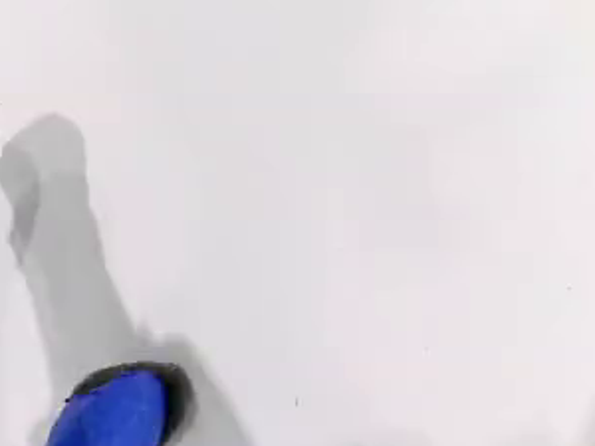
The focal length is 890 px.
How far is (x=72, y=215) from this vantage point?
0.157m

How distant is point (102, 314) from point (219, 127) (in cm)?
4.0

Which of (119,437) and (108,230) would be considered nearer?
(119,437)

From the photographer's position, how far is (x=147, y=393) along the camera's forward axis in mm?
130

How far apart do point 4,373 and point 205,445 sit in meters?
0.046

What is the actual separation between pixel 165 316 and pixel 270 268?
22 millimetres

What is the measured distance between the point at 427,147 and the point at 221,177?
0.034 metres

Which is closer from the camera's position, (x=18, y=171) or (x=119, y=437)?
(x=119, y=437)

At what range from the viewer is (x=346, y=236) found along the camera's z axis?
0.133 m

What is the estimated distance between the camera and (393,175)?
129 millimetres

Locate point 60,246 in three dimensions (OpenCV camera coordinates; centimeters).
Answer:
(-4.3, 0.4, 15.9)

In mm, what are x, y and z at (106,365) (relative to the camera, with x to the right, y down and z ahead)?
(-34, 25, 155)

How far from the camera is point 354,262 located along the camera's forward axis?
0.133m

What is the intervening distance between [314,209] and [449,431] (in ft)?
0.123

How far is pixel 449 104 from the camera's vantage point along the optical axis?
12.5 centimetres

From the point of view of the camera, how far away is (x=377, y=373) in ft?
0.432

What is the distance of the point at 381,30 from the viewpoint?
5.09 inches

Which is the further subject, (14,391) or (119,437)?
(14,391)

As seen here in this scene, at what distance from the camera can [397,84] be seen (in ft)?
0.422

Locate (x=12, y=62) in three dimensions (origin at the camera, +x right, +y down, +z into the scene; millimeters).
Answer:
(-52, -29, 162)

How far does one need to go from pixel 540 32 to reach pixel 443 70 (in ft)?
0.043
